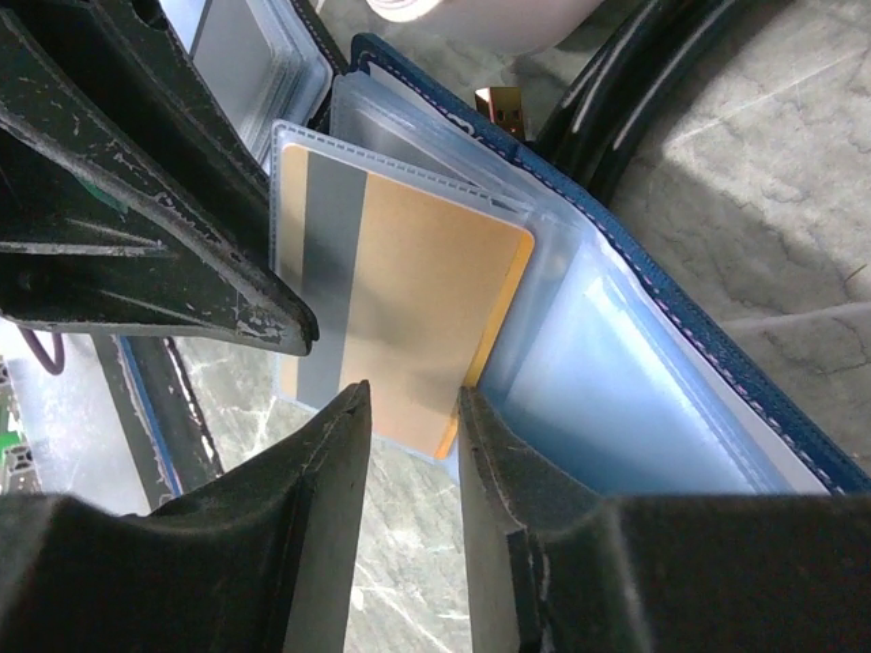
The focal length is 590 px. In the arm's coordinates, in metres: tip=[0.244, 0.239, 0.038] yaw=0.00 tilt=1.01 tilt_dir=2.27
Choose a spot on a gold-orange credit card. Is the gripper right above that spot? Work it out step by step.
Gold-orange credit card: at (419, 313)
Spot straight below the gripper: (411, 397)
Offset right in the picture ≈ 0.011 m
Offset up in the picture ≈ 0.023 m
Picture right, in the arm's axes = (cos(yaw), sin(yaw)) = (cos(0.00), sin(0.00)) = (1.000, 0.000)
Picture up, in the arm's axes = (-sin(yaw), cos(yaw)) = (0.000, 1.000)
Move = offset right × picture right + offset up × picture up = 0.011 × (1.000, 0.000) + 0.023 × (0.000, 1.000) = (0.011, 0.023) m
Target = tip + move = (0.244, 0.239) + (0.011, 0.023) = (0.255, 0.262) m
Length of the move = √(0.011² + 0.023²) = 0.025 m
Lined up (within 0.02 m)? 0.025 ≥ 0.02, so no
